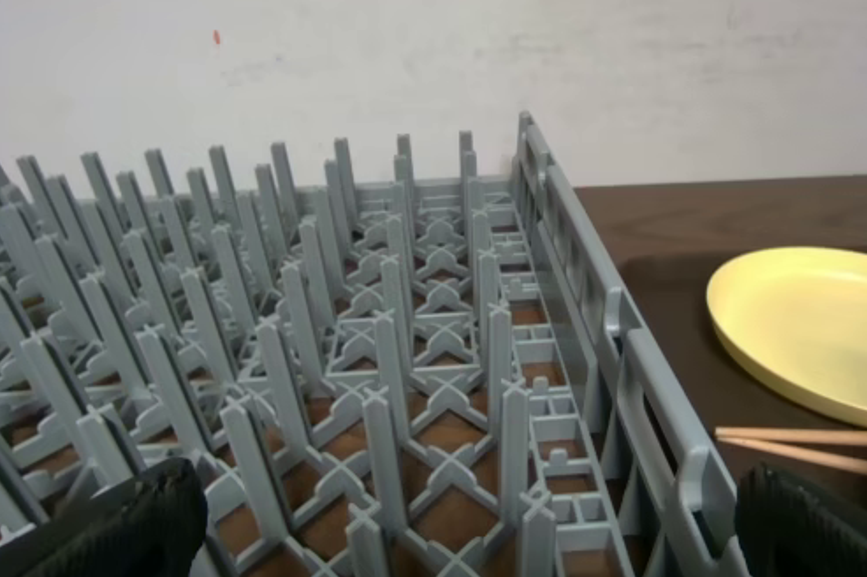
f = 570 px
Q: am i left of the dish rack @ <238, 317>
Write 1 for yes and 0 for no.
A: 0
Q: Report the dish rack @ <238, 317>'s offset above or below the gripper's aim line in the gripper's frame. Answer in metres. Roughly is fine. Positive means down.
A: 0.11
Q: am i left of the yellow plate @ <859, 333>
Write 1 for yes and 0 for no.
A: 1
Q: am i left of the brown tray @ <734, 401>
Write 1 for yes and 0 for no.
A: 1
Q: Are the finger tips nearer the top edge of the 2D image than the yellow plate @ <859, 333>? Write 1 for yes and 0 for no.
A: 0
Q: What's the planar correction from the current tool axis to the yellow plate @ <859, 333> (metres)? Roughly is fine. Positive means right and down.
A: (0.26, 0.12)
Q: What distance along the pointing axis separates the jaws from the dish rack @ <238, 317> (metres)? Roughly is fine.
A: 0.27
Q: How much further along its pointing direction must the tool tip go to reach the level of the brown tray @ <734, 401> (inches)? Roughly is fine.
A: 8
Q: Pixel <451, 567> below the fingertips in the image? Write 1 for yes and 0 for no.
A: 1
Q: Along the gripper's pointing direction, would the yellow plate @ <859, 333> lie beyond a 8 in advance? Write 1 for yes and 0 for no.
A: 1
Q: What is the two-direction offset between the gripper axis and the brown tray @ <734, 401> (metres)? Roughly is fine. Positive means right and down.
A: (0.16, 0.13)
